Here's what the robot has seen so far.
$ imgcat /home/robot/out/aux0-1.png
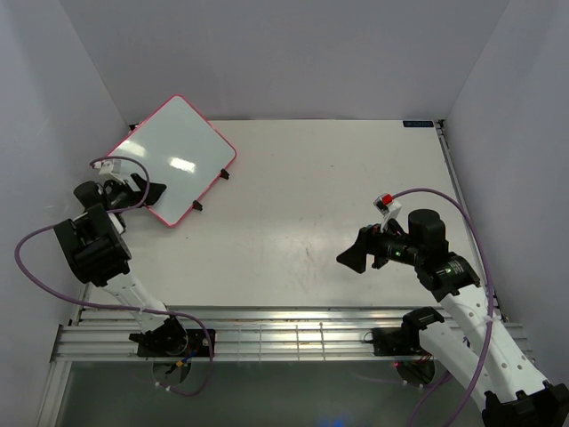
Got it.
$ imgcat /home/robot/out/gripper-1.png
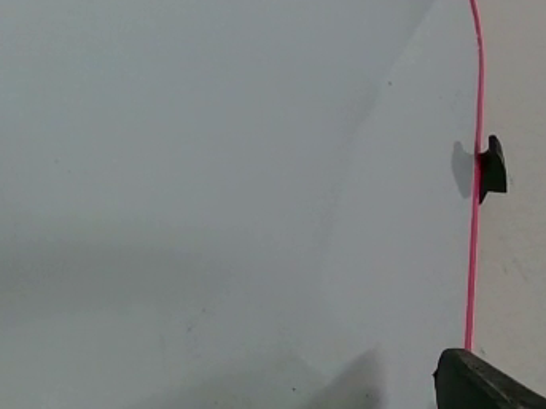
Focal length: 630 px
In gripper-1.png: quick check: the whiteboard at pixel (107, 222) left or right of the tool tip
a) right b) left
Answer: b) left
